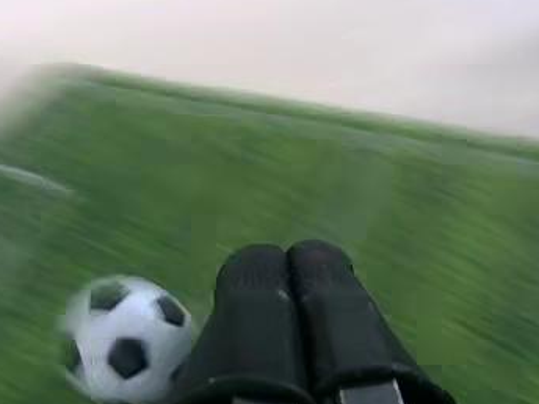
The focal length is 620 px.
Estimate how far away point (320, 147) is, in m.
0.178
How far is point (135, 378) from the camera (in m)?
0.108
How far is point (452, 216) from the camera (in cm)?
14.6
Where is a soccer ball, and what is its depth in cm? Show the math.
Position in the image: (129, 342)
Endpoints: (94, 397), (151, 283)
Apparent span = √((151 - 94)² + (397 - 283)²) = 127 px
Physical span ≈ 2.4 cm
Depth = focal length · physical span / apparent span = 620 · 2.4 / 127 = 11.7 cm
